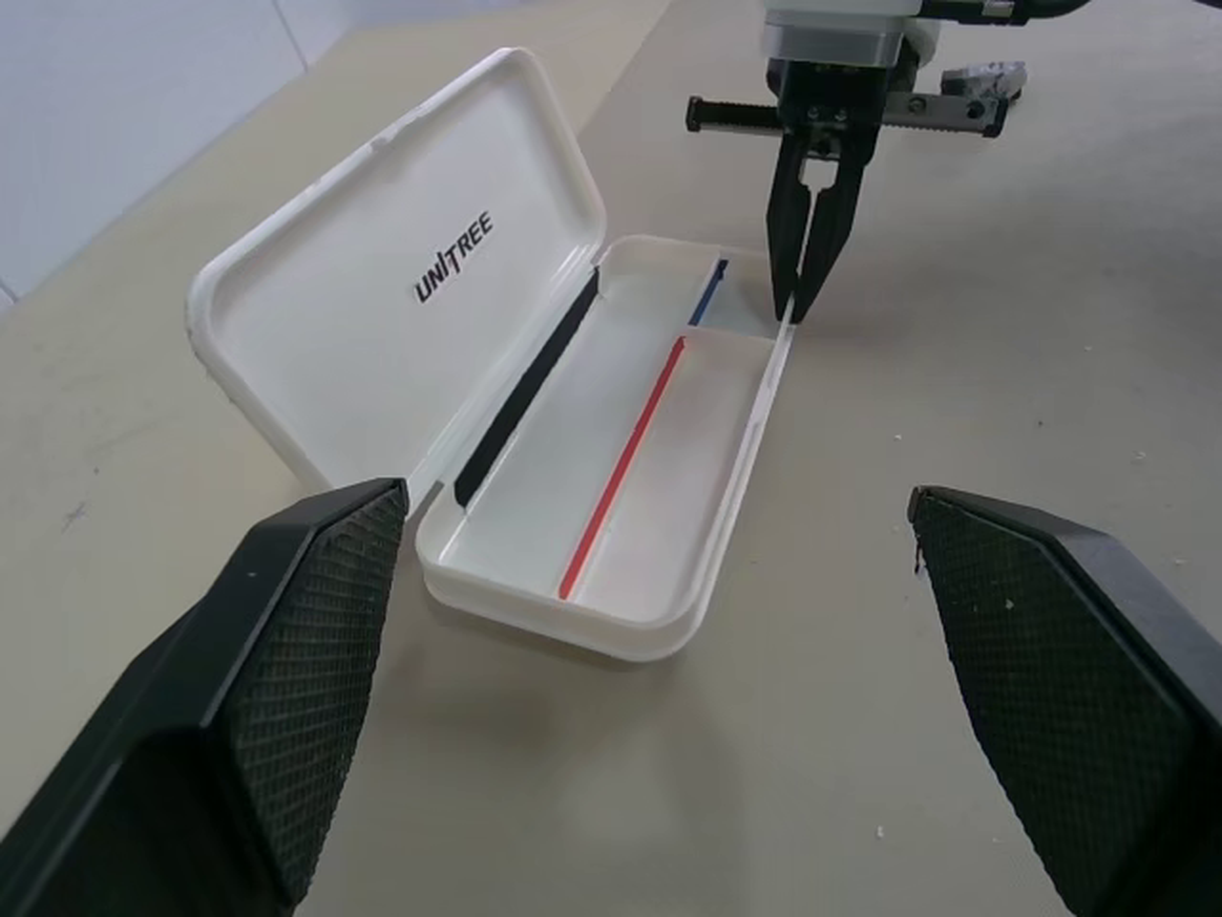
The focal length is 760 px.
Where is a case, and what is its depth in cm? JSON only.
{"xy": [426, 325], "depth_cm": 25.6}
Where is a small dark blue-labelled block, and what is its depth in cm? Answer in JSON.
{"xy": [235, 679], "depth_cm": 5.9}
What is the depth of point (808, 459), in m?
0.25
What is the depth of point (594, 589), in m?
0.24
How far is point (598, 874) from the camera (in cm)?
18.1
